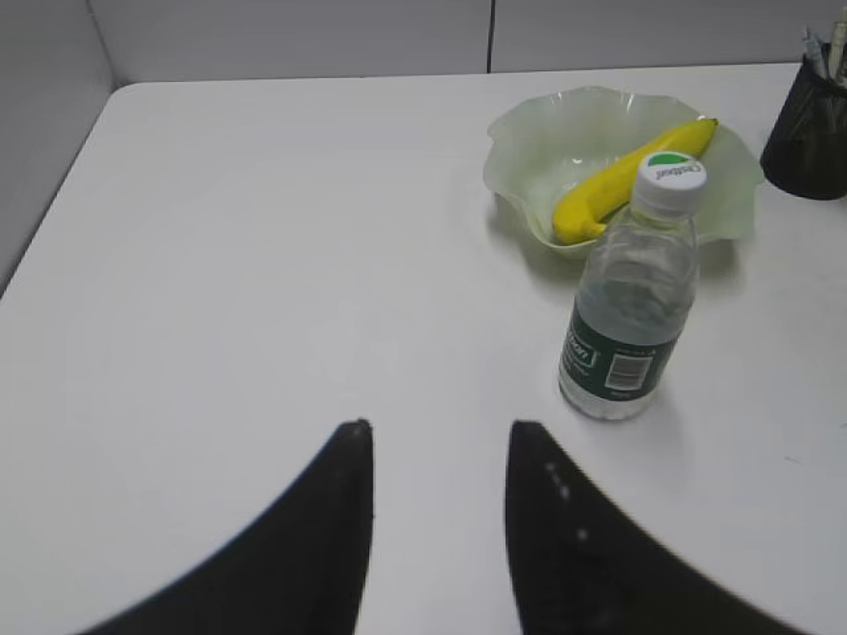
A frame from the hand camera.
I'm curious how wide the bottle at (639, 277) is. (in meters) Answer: 0.055 meters
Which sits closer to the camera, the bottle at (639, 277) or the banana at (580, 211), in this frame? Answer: the bottle
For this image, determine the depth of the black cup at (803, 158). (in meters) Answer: 0.530 meters
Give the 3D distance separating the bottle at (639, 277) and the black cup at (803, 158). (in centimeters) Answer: 30.3 centimeters
